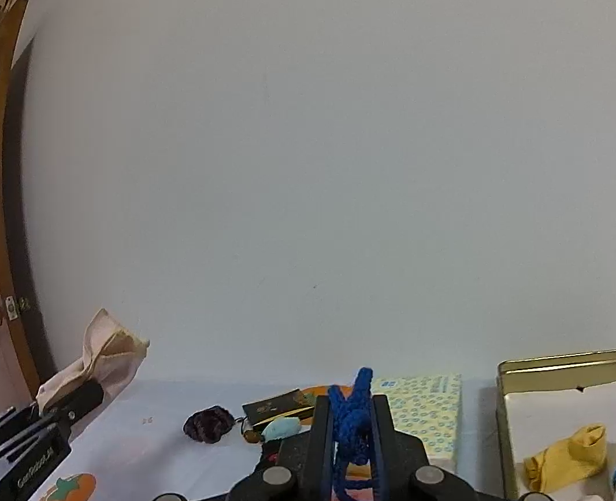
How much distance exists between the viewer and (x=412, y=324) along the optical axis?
0.40m

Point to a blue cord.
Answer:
(352, 424)

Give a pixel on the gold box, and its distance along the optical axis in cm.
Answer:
(575,372), 27.2 cm

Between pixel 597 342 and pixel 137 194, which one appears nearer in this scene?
pixel 597 342

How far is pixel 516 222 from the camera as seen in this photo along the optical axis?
33.5cm

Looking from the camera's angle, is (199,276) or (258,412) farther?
(199,276)

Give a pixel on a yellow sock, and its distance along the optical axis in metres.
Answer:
(568, 460), 0.163 metres

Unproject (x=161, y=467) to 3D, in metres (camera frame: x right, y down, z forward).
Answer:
(-0.166, 0.221, 0.305)

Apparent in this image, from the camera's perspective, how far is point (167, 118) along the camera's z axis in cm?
49.8

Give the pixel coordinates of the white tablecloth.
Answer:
(159, 437)

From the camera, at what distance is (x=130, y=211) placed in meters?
0.55

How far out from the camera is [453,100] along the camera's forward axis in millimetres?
341

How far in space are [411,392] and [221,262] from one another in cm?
31.7

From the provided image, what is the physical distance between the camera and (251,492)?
62 mm

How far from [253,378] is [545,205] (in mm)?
453

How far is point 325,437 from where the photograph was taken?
0.09 m

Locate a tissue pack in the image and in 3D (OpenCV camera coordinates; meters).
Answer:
(427, 413), at (0.090, 0.122, 0.237)

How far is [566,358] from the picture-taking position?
27.8cm

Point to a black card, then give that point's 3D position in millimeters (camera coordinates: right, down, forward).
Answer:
(279, 405), at (-35, 178, 384)

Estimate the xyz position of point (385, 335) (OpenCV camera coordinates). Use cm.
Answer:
(9.4, 10.2, 41.2)

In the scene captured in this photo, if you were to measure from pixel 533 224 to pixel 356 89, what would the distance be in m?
0.25

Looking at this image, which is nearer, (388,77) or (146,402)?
(388,77)

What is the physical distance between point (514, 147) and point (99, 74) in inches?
28.47
